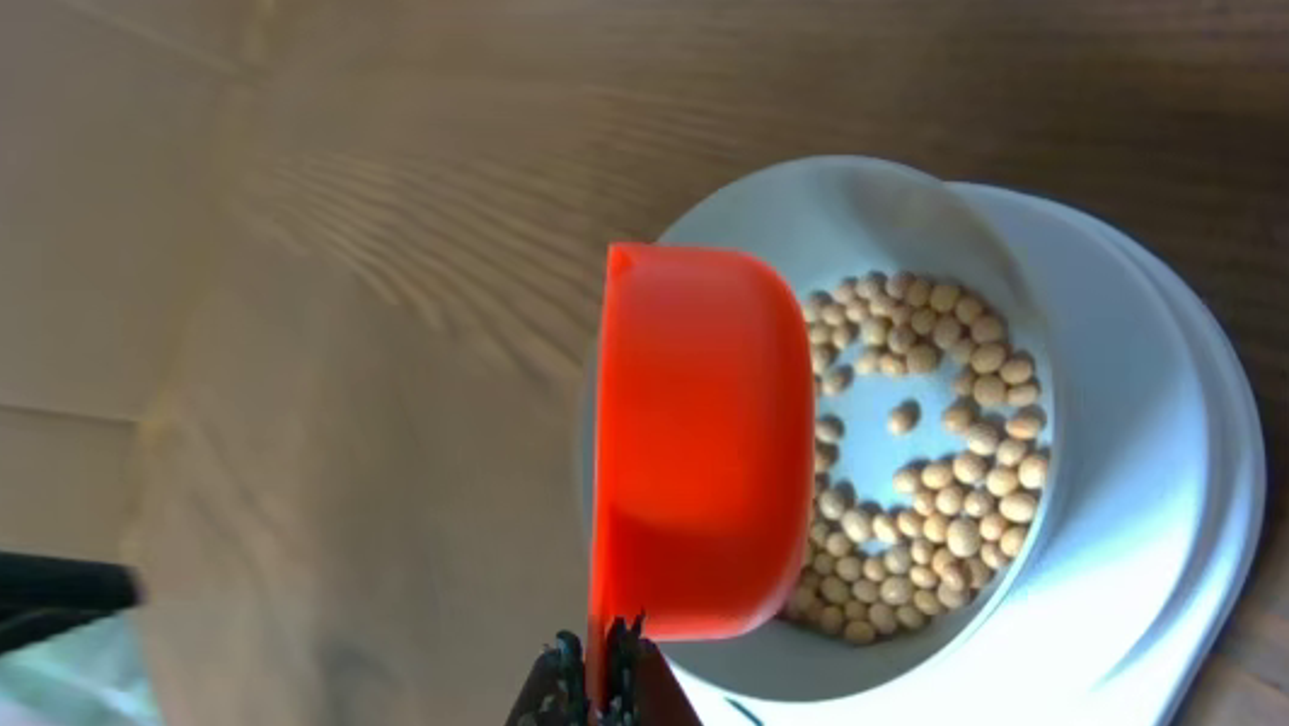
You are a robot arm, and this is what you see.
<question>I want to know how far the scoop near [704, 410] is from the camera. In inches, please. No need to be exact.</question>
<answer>4</answer>
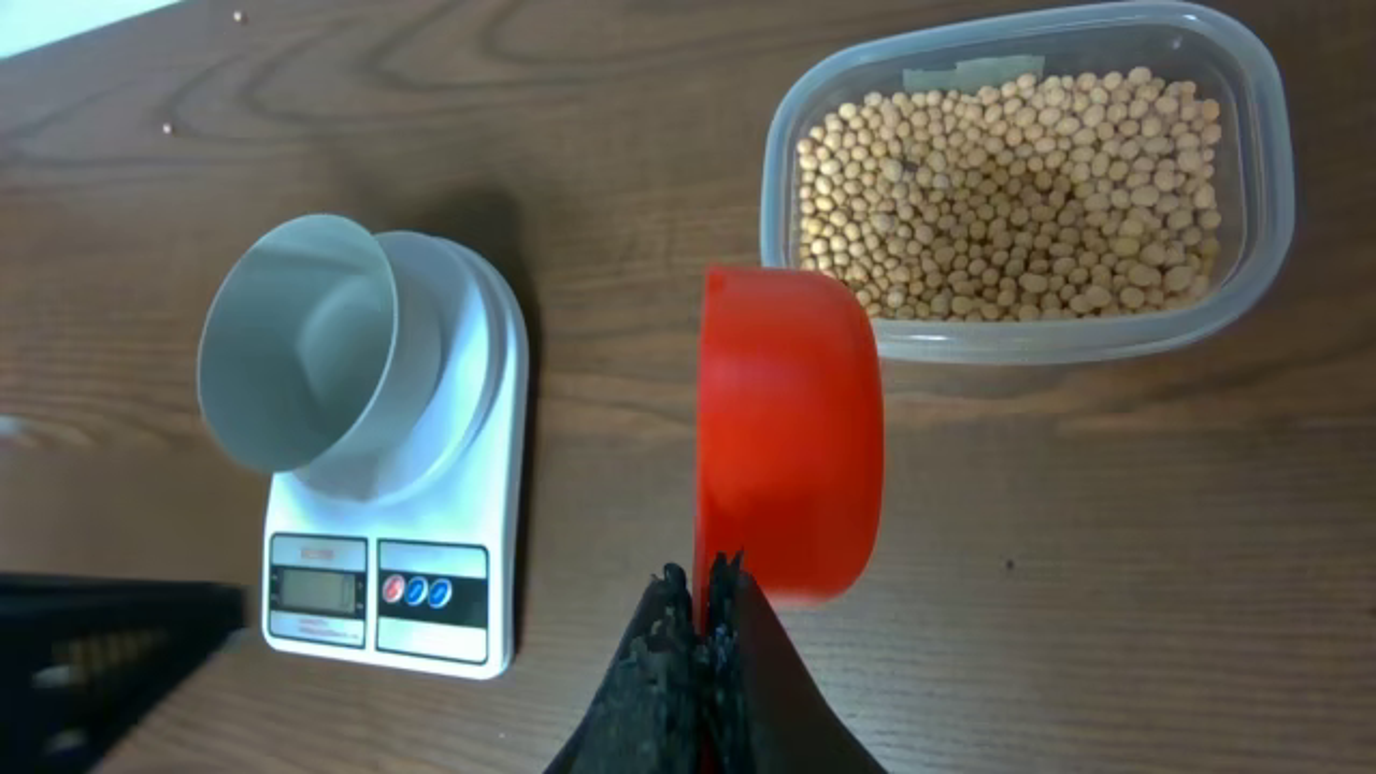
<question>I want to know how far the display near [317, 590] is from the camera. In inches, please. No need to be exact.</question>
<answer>14</answer>
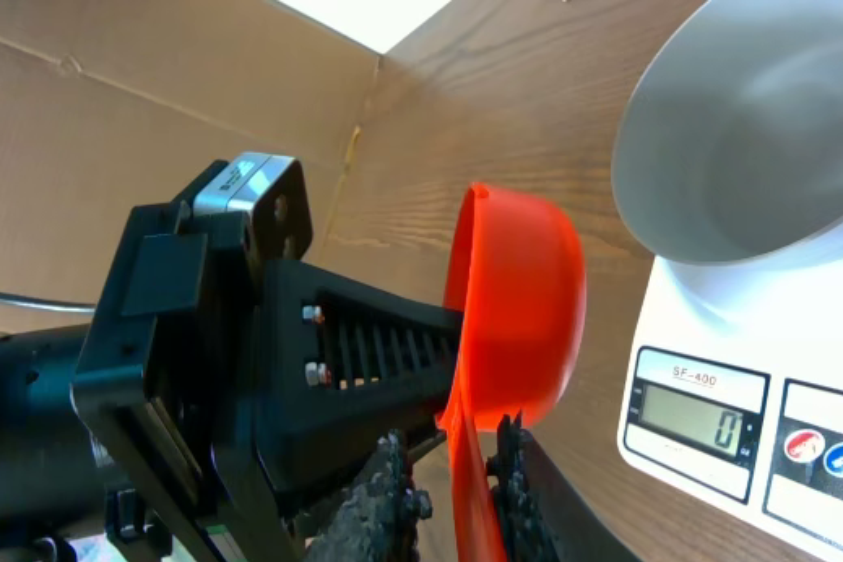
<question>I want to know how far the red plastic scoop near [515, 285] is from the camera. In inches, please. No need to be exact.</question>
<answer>5</answer>
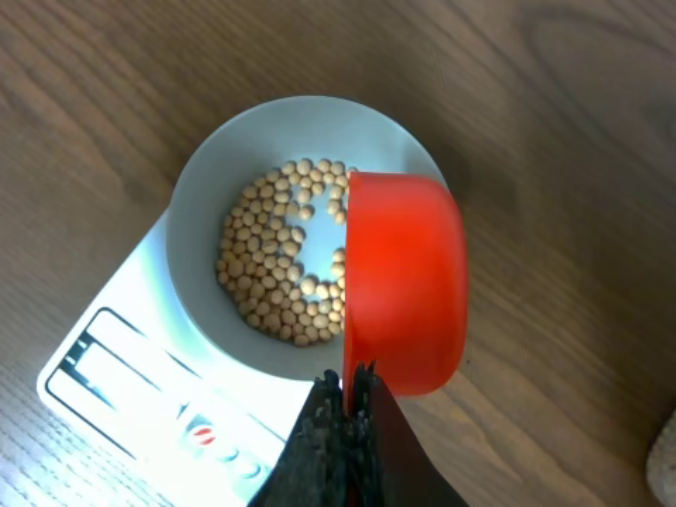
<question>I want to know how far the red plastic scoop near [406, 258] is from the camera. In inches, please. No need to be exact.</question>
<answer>4</answer>
